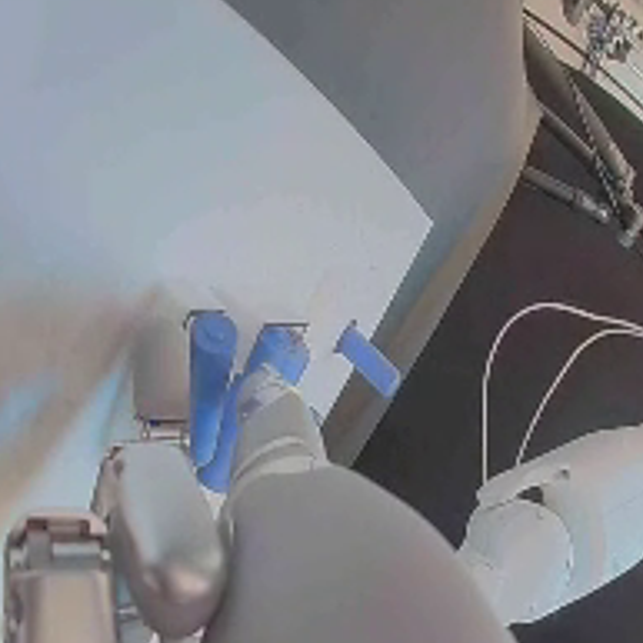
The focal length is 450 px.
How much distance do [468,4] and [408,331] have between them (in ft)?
1.096

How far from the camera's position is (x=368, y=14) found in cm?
15.8

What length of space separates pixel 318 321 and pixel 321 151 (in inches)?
3.56

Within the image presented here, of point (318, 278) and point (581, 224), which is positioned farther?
point (581, 224)

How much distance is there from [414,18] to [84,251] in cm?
15.9

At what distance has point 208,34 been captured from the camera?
10.5cm

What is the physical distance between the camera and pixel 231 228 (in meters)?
0.146

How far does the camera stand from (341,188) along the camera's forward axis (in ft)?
0.657

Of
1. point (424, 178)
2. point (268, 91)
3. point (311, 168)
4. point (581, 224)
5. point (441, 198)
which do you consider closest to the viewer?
point (268, 91)

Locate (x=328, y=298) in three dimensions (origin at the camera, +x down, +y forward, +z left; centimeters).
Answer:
(-1.0, 24.2, -0.4)

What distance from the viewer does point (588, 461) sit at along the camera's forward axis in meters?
0.375

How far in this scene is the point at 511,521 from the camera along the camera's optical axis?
35.3 cm

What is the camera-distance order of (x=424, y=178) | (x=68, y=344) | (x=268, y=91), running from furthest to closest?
(x=424, y=178)
(x=268, y=91)
(x=68, y=344)

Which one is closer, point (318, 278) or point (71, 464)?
point (71, 464)

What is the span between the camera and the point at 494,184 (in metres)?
0.538

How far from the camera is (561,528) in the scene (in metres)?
0.347

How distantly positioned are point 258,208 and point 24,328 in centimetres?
8.4

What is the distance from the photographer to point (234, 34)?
112 mm

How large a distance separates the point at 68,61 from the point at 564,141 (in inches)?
33.02

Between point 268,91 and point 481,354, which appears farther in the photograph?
point 481,354

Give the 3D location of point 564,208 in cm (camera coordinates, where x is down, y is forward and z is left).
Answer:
(-16.8, 72.1, -40.6)

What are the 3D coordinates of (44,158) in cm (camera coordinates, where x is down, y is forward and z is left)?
(-3.0, 8.1, 5.4)

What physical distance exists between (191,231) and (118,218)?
0.093 feet
